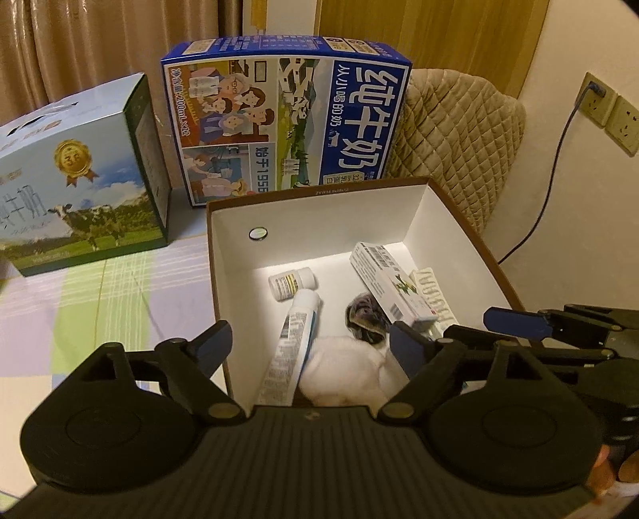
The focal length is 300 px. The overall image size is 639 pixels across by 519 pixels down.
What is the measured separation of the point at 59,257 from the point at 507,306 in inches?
21.18

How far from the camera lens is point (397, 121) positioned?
1.123 ft

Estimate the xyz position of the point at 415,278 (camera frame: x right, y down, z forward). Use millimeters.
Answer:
(115, 28, 317)

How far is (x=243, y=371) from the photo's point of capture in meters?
0.272

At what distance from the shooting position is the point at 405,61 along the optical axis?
278mm

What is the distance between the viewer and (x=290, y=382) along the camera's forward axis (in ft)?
0.826

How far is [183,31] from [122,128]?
3.142ft

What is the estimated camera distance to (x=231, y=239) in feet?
0.996

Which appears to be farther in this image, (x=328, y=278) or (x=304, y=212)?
(x=328, y=278)

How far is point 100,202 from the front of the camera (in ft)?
0.899

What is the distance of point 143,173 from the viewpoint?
0.277m

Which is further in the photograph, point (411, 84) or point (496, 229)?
point (496, 229)

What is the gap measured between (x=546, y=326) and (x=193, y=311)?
0.336 meters

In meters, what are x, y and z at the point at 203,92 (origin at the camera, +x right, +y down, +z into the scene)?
(-0.119, -0.177, 0.278)

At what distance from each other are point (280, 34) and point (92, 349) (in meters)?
0.601

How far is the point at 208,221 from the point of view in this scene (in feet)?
0.809

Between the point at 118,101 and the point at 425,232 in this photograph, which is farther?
the point at 425,232
